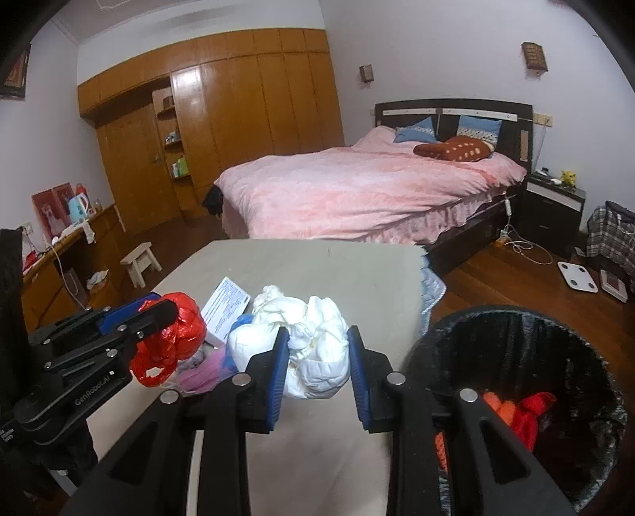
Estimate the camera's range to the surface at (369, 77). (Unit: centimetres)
About 233.0 cm.
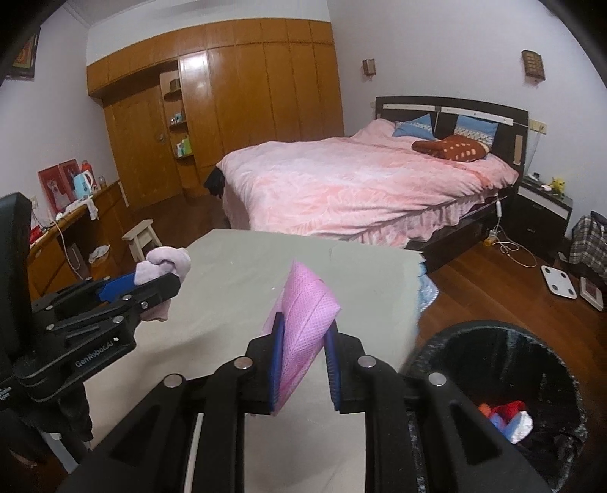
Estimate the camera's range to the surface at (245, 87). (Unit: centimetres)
About 245.1 cm.
